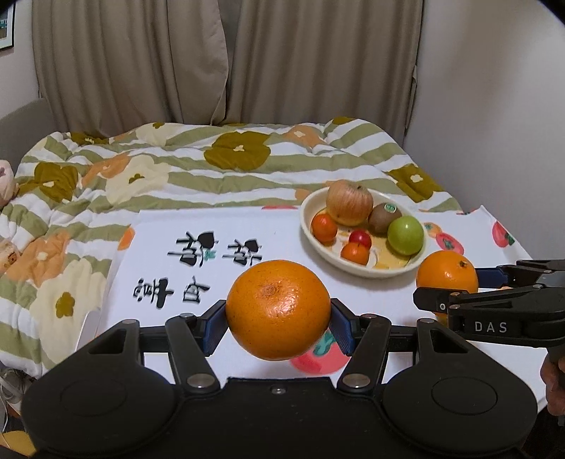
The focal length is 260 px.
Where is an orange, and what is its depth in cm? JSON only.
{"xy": [278, 310], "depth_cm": 12.1}
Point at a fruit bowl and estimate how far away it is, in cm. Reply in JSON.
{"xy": [364, 270], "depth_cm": 29.7}
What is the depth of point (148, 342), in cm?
8.9
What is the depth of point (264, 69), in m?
1.084
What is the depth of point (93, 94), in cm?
98.8
